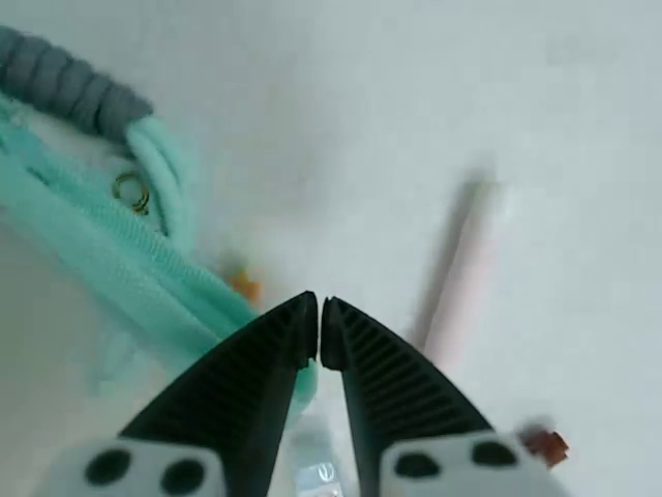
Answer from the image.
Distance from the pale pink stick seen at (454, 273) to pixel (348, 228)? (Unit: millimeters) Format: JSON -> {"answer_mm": 39}
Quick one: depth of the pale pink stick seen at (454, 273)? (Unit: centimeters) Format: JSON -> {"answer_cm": 15.6}
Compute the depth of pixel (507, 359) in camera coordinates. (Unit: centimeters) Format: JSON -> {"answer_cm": 17.0}
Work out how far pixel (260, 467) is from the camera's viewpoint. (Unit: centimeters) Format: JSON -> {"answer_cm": 9.5}
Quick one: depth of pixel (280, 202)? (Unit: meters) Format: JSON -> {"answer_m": 0.147}
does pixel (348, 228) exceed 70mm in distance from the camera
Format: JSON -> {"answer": true}
